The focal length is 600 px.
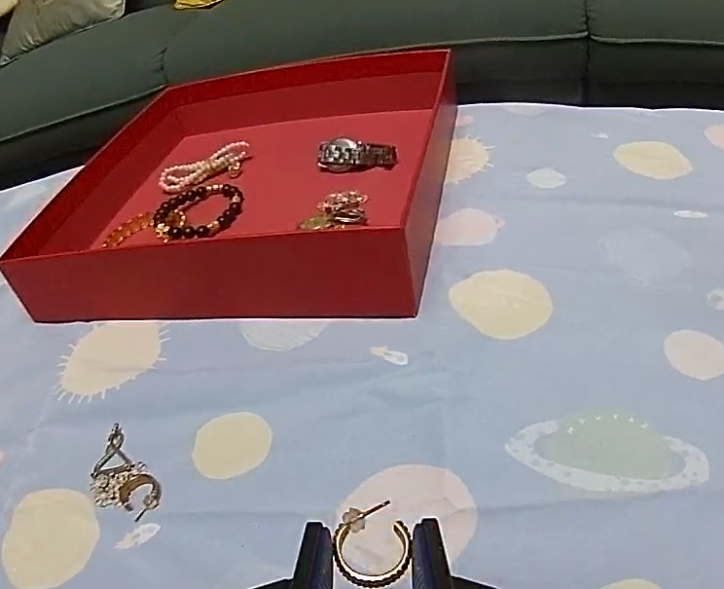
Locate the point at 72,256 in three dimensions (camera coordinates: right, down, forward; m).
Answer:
(-0.150, -0.024, 0.286)

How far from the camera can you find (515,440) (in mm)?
209

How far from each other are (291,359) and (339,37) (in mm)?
767

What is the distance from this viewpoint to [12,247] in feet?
1.03

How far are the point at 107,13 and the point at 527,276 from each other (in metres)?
1.35

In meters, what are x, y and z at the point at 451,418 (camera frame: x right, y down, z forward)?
(0.034, 0.047, 0.223)

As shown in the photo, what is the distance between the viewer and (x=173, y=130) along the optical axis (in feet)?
1.59

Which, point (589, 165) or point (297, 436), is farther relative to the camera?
point (589, 165)

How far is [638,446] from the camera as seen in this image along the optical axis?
19.6 cm

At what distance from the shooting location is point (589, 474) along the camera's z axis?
0.627ft

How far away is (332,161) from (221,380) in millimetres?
184

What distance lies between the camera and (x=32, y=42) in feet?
4.19

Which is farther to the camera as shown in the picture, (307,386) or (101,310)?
(101,310)

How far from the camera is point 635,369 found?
223 mm

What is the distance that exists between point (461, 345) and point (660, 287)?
0.329 feet

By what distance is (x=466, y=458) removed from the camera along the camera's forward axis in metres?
0.21

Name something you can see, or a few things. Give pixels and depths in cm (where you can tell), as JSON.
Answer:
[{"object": "gold brooch", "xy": [336, 211], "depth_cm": 33.5}, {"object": "pearl strand", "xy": [206, 165]}, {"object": "dark beaded bracelet", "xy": [201, 211]}, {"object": "thin gold hoop earring", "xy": [372, 555]}, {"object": "metal watch", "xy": [355, 153], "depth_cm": 38.3}, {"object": "rectangular red tray", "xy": [214, 281], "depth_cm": 28.0}]

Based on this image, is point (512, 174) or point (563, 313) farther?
point (512, 174)
